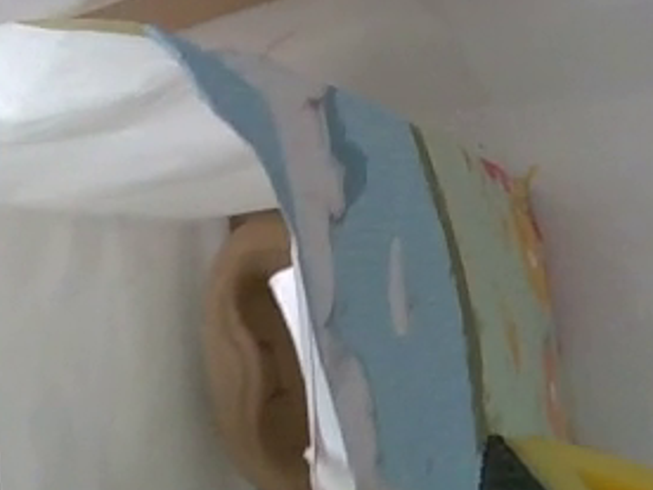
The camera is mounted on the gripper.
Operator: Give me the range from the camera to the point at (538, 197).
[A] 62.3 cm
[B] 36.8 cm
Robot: B
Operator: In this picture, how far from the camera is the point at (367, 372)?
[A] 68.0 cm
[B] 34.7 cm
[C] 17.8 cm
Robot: C
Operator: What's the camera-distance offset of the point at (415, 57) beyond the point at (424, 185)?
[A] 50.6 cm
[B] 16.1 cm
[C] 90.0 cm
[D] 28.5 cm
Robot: B
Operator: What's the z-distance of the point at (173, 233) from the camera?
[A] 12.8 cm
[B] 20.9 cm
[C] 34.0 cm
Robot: C
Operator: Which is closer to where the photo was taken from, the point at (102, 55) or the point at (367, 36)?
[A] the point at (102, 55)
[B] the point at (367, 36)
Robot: A
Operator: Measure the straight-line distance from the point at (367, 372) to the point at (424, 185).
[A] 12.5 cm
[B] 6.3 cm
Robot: B
